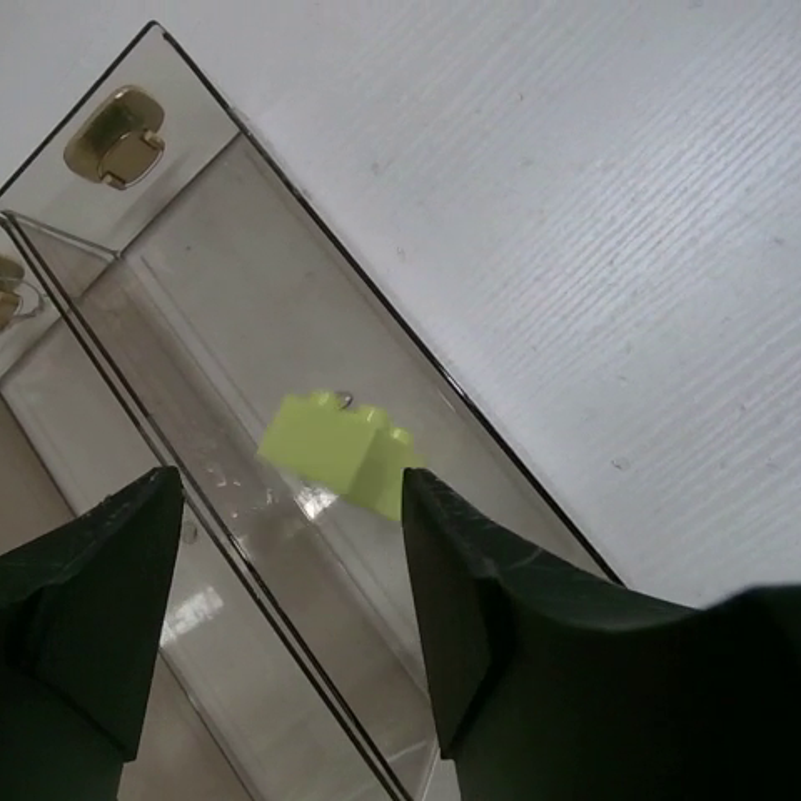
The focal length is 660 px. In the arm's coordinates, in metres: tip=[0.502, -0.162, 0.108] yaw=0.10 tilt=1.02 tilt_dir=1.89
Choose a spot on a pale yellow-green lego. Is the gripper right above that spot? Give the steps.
Pale yellow-green lego: pixel (349, 451)
Going straight down, the gripper lands at: (364, 476)
Gap right in the image ≈ -0.005 m
Gap up in the image ≈ 0.009 m
Image right, in the arm's axes = (cos(yaw), sin(yaw)) = (cos(0.10), sin(0.10)) = (0.995, 0.100)
Image up, in the arm's axes = (-sin(yaw), cos(yaw)) = (-0.100, 0.995)
Move = gap right × image right + gap up × image up = -0.005 × (0.995, 0.100) + 0.009 × (-0.100, 0.995) = (-0.006, 0.008) m
Goal = tip + move = (0.502, -0.162) + (-0.006, 0.008) = (0.496, -0.154) m
Distance to move = √((-0.006)² + 0.008²) = 0.010 m
Lined up (within 0.02 m)? 0.010 < 0.02, so yes
